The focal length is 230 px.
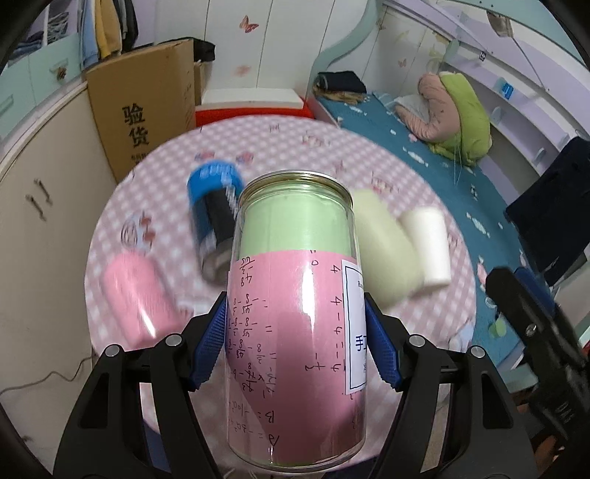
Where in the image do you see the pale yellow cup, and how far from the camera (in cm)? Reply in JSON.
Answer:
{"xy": [384, 247], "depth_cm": 18.6}

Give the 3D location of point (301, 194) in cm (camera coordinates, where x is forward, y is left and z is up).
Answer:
(10.1, -0.3, 1.9)

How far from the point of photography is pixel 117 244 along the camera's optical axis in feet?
0.69

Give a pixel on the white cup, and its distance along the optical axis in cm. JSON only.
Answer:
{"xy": [430, 247], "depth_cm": 21.2}

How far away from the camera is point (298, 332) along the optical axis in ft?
0.24

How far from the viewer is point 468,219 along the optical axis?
0.83 meters

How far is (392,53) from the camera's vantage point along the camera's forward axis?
120.0 centimetres

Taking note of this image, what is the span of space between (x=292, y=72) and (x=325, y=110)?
45.4 cm

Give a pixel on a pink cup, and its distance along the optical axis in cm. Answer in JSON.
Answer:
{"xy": [138, 298], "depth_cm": 13.1}

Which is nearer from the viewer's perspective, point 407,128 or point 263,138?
point 263,138

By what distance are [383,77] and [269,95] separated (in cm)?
96.2

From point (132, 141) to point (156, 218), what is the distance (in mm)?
878

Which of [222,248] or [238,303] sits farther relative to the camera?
[222,248]

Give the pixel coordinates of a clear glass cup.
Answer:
[295, 324]

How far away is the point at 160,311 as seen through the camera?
0.14 meters

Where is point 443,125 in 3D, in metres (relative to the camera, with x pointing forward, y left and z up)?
(1.031, -0.893, 0.676)

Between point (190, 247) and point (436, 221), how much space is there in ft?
0.90

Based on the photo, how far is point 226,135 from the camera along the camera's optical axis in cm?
36.4

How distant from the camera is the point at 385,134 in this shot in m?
1.11

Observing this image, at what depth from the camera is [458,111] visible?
37.93 inches

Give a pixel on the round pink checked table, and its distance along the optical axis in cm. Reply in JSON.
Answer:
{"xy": [332, 154], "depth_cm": 37.6}

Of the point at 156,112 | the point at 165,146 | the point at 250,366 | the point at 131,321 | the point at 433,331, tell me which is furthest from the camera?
the point at 156,112
